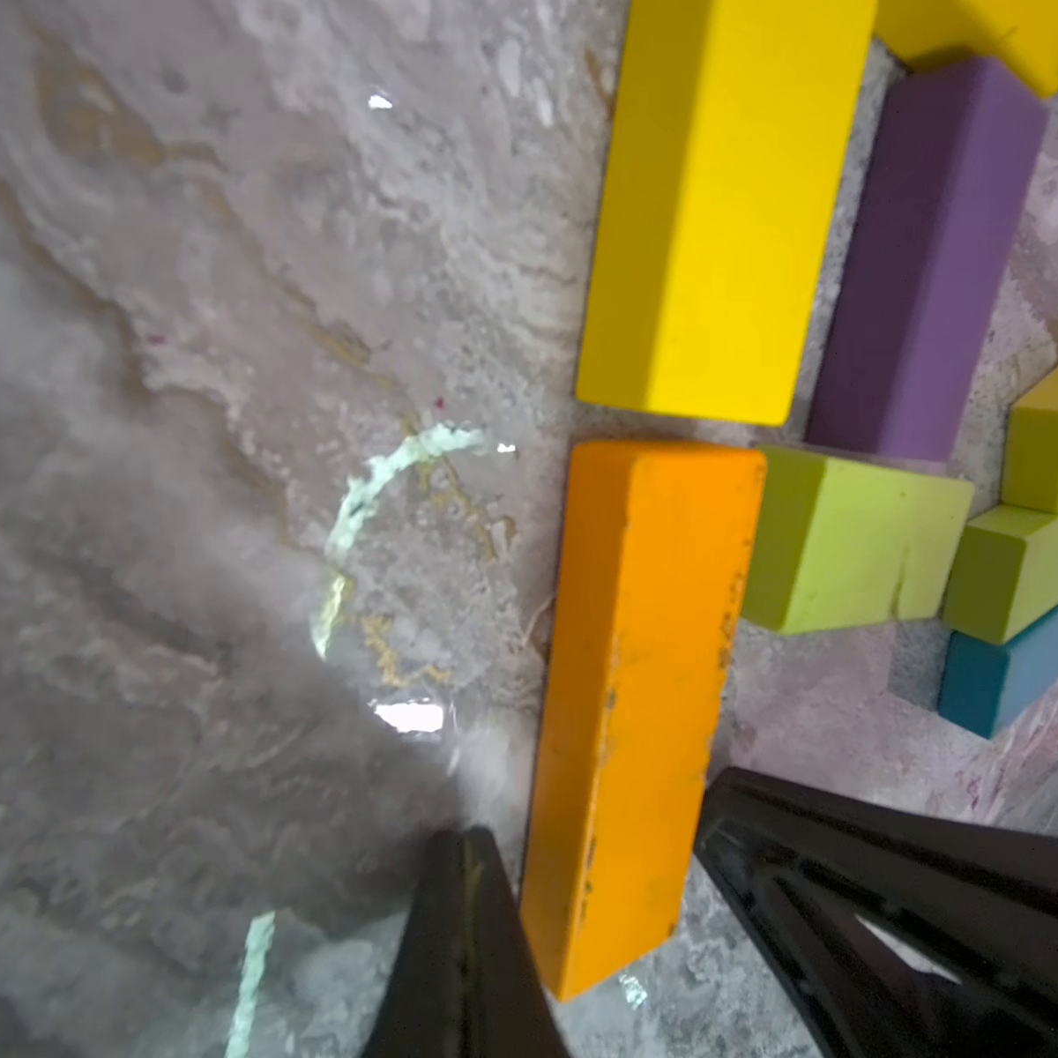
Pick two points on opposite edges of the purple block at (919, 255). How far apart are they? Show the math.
Physical span ≈ 3.0 cm
Edge pixels: (851, 239), (1003, 276)
Span in the image = sqrt((1003 - 851)^2 + (276 - 239)^2) = 156 px
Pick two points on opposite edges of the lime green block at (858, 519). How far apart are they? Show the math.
Physical span ≈ 3.0 cm
Edge pixels: (840, 629), (869, 460)
Span in the image = sqrt((869 - 840)^2 + (629 - 460)^2) = 171 px
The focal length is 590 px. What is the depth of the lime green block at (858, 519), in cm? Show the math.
Depth = focal length * physical span / span in the image = 590 * 3.0 / 171 = 10.4 cm
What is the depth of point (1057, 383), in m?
0.164
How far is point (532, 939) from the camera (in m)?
0.102
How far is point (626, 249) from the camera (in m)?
0.077
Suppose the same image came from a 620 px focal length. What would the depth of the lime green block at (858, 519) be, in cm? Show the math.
Depth = focal length * physical span / span in the image = 620 * 3.0 / 171 = 10.9 cm
